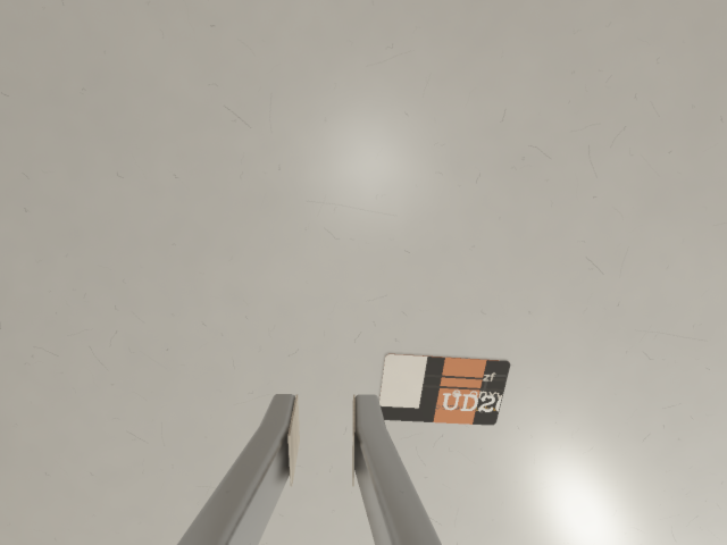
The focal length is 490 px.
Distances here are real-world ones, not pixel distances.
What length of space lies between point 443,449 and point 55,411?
10.69 inches

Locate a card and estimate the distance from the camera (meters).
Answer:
[442, 388], 0.338 meters

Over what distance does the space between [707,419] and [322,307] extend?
29.6 centimetres

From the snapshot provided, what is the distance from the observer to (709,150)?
11.18 inches

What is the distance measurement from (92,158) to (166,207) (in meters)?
0.046

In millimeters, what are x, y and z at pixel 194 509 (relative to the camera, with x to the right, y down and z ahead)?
(-128, 179, 371)

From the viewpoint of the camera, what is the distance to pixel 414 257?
0.987 ft

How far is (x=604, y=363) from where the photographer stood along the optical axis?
33.7cm

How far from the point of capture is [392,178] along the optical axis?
0.282 m

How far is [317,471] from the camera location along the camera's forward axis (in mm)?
362

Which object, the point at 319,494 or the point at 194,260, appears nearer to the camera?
the point at 194,260

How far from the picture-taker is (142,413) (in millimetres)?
336

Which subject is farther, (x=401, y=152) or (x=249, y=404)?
(x=249, y=404)

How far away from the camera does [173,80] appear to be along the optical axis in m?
0.257

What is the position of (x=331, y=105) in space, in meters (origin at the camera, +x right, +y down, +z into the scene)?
(-0.018, -0.091, 0.265)

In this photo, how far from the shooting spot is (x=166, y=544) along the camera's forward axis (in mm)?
383

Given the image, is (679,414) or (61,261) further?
(679,414)

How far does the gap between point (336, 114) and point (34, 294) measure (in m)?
0.214
